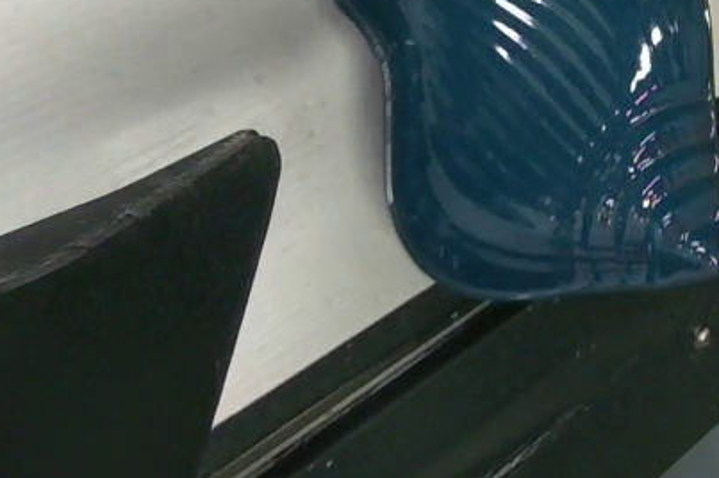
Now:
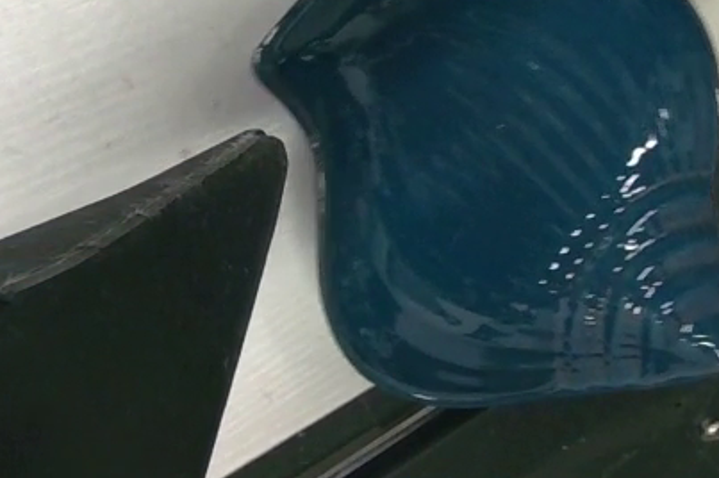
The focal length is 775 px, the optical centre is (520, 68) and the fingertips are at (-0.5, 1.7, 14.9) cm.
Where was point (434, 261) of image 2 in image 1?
[474, 176]
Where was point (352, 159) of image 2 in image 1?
[410, 81]
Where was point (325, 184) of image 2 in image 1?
[390, 102]
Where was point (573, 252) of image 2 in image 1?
[587, 168]
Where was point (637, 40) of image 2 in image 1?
out of view
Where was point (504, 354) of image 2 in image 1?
[534, 257]
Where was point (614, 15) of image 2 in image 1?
out of view
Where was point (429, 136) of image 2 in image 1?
[469, 64]
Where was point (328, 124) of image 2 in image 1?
[392, 48]
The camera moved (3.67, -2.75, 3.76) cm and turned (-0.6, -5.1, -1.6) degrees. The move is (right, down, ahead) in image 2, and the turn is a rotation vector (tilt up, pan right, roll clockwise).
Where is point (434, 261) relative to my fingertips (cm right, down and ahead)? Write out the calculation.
In image 1: (474, 176)
Lens distortion: small
Without the rotation = (474, 176) rotated by (0.6, 5.1, 1.6) degrees = (540, 167)
Shift in x = 540 - 434 = 106 px
Pixels from centre = 540 - 520 = 20 px
Depth = (focal length × move right - pixels from centre × move ahead) / shift = (775 × 3.67 - 20 × 3.76) / 106 = (2844.25 - 75.2) / 106 = 2769.05 / 106 = 26.1 cm
Right of the camera = (x - centre x) × depth / focal length = (434 - 520) × 26.1 / 775 = -2.9 cm
Down from the camera = (y - centre y) × depth / focal length = (261 - 68) × 26.1 / 775 = 6.5 cm
Offset = (right, down, depth) - fingertips = (-2.9, 6.5, 26.1) - (-0.5, 1.7, 14.9) = (-2.4, 4.8, 11.2) cm
Would closing now pinch that exact spot? no
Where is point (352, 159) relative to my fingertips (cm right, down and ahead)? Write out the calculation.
In image 1: (410, 81)
Lens distortion: small
Without the rotation = (410, 81) rotated by (0.6, 5.1, 1.6) degrees = (479, 71)
Shift in x = 479 - 352 = 127 px
Pixels from centre = 479 - 520 = -41 px
Depth = (focal length × move right - pixels from centre × move ahead) / shift = (775 × 3.67 - (-41) × 3.76) / 127 = (2844.25 - (-154.16)) / 127 = 2998.41 / 127 = 23.6 cm
Right of the camera = (x - centre x) × depth / focal length = (352 - 520) × 23.6 / 775 = -5.1 cm
Down from the camera = (y - centre y) × depth / focal length = (159 - 68) × 23.6 / 775 = 2.8 cm
Offset = (right, down, depth) - fingertips = (-5.1, 2.8, 23.6) - (-0.5, 1.7, 14.9) = (-4.6, 1.1, 8.7) cm
Would closing now pinch that exact spot? no
